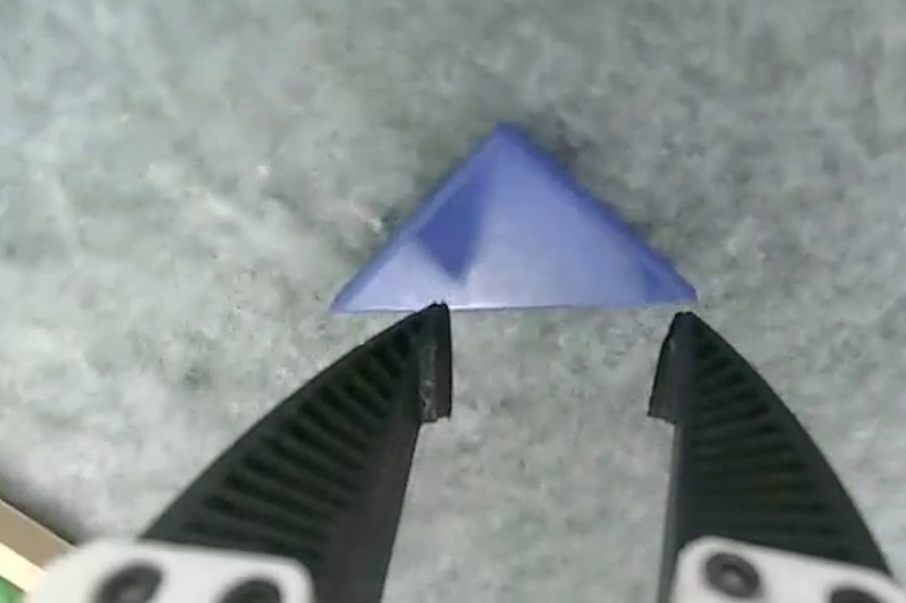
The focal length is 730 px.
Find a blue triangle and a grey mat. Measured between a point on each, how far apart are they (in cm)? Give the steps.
Blue triangle: at (510, 241), depth ≈ 13.0 cm
Grey mat: at (170, 23), depth ≈ 12.4 cm
Offset in the image plane ≈ 6.8 cm
Depth offset = 13.0 - 12.4 = 0.6 cm
Straight-line distance = √(offset in the image plane² + depth offset²) = √(6.8² + 0.6²) = 6.8 cm
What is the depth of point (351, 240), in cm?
14.0
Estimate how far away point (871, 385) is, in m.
0.145
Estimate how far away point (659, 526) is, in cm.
16.7
